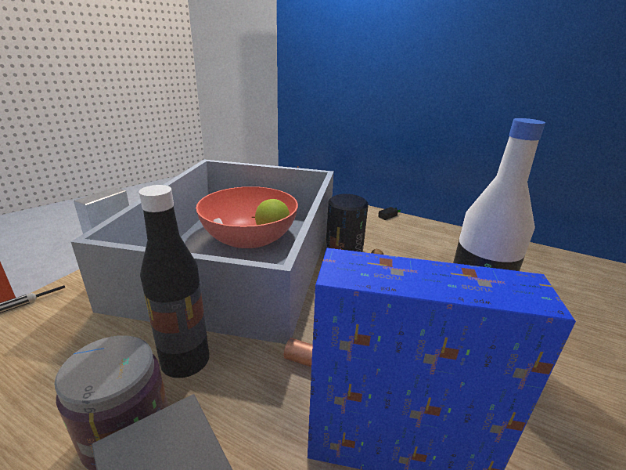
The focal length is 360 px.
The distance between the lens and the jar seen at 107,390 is 0.31 m.
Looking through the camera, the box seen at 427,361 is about 0.28 m away.
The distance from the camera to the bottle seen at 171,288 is 0.38 m.
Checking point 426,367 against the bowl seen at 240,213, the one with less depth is point 426,367.
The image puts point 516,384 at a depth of 0.27 m.
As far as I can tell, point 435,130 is 0.90 m from the camera.
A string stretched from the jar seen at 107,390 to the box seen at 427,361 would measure 0.26 m.
